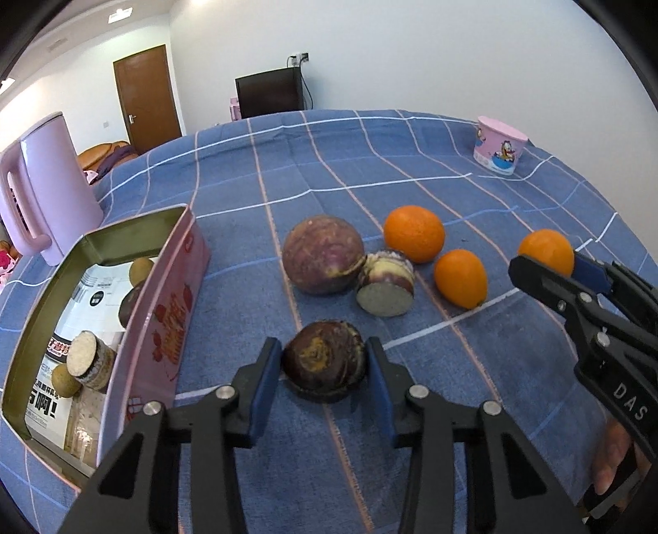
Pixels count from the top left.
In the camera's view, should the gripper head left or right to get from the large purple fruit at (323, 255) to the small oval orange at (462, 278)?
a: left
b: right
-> b
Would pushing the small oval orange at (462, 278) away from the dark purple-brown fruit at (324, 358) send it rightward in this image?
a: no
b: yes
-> b
